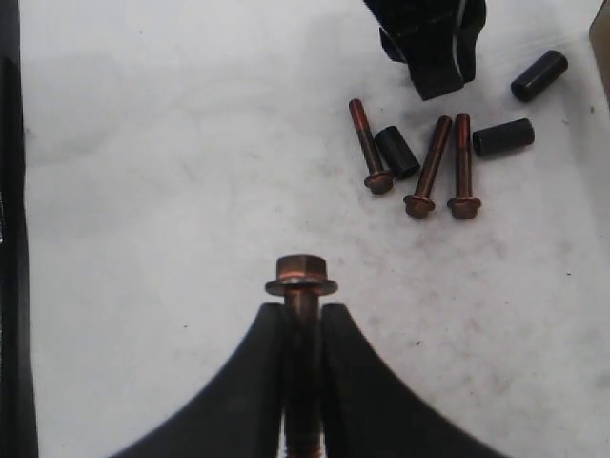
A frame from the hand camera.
Prompt: So how far away from us is the bolt at (301, 276) in this picture?
[A] 11.0 centimeters
[B] 23.3 centimeters
Response: A

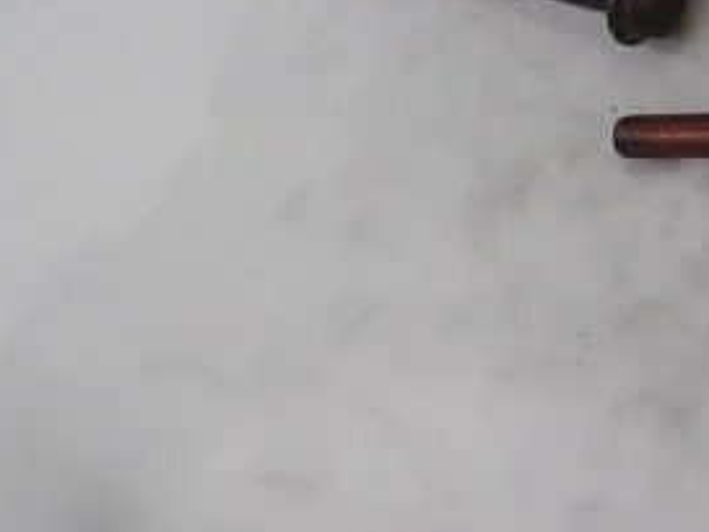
Prompt: So how far away from us is the spot at pixel (377, 19) in this picture?
[A] 127.0 centimeters
[B] 16.8 centimeters
[C] 64.7 centimeters
[D] 32.9 centimeters
Response: D

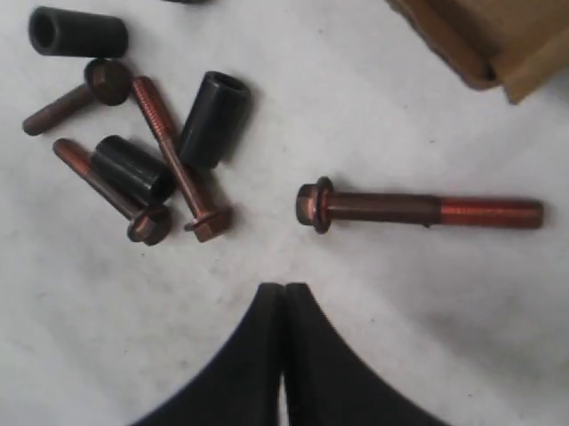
Prompt: So how far away from us is the single copper bolt at (417, 209) in this picture?
[A] 14.1 centimeters
[B] 28.5 centimeters
Response: A

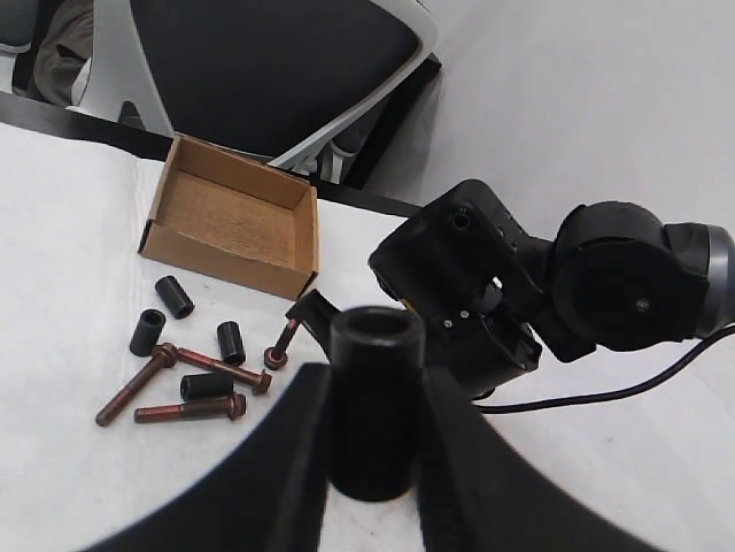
Prompt: So how far away from us is the black sleeve at (377, 443) in this picture?
[A] 6.5 centimeters
[B] 17.2 centimeters
[C] 10.6 centimeters
[D] 28.1 centimeters
Response: C

